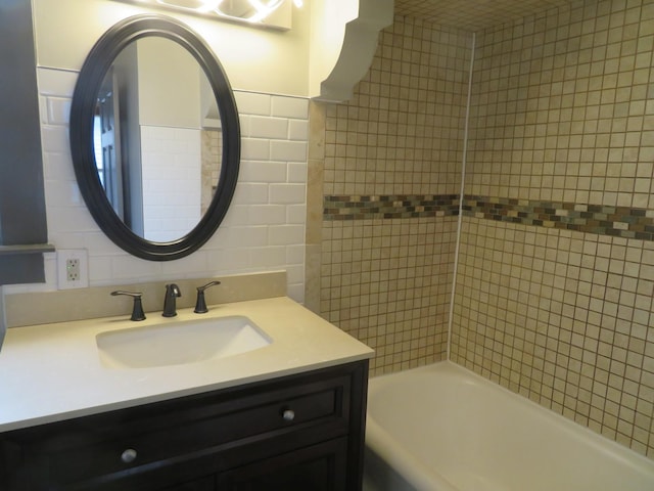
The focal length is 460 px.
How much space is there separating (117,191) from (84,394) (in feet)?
2.25

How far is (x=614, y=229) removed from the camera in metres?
1.66

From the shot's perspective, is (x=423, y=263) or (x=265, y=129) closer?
(x=265, y=129)

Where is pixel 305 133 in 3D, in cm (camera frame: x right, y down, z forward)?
(-9, -44, 182)

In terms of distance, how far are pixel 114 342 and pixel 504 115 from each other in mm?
1816

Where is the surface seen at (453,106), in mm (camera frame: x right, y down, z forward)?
(598, -656, 2174)

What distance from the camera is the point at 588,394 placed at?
1797 millimetres

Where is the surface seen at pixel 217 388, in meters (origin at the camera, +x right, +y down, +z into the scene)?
(-0.27, 0.35, 1.13)

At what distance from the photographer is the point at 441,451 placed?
6.89ft

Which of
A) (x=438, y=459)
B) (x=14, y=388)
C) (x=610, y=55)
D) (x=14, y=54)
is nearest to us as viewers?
(x=14, y=388)

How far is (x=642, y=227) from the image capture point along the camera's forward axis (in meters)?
1.58

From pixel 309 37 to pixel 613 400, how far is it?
1.79 m

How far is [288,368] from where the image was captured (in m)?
1.22

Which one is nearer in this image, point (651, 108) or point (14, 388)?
point (14, 388)

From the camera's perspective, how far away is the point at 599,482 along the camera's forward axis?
1688 millimetres

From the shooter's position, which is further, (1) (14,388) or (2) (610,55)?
(2) (610,55)

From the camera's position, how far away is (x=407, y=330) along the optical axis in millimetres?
2258

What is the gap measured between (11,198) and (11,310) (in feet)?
1.12

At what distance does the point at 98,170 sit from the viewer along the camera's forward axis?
57.1 inches

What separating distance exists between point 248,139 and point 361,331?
3.27ft

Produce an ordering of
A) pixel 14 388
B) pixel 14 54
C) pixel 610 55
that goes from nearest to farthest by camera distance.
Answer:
pixel 14 388
pixel 14 54
pixel 610 55

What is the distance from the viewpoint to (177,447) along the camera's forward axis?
3.68ft

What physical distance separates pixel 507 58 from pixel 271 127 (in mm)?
1118
